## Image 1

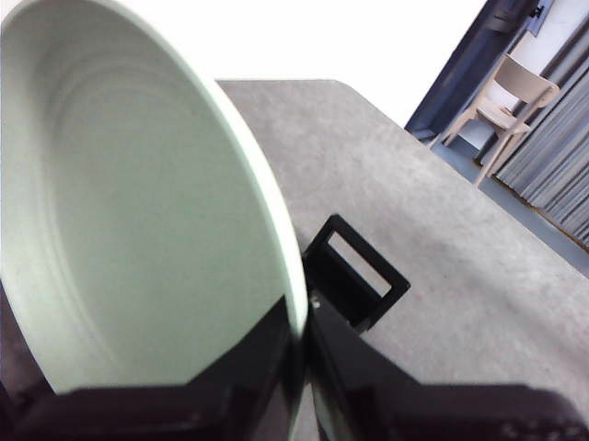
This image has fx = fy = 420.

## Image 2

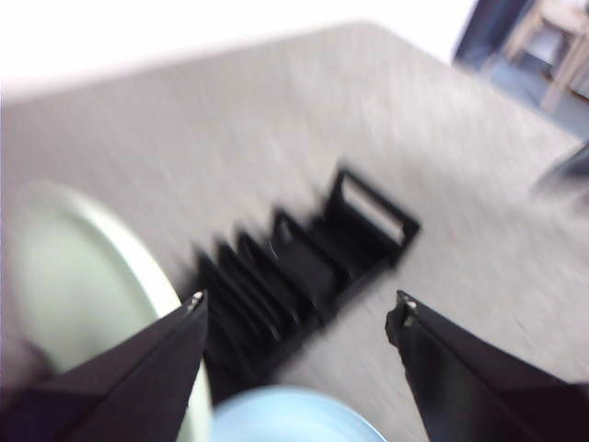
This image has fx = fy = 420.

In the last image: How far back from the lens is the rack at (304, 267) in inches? 17.3 inches.
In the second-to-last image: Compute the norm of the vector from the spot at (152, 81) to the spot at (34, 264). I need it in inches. 5.1 inches.
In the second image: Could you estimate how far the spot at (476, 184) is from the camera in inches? 25.6 inches.
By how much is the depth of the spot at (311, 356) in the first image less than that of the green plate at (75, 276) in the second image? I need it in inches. 7.5 inches.
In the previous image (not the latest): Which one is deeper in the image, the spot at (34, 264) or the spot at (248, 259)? The spot at (34, 264).
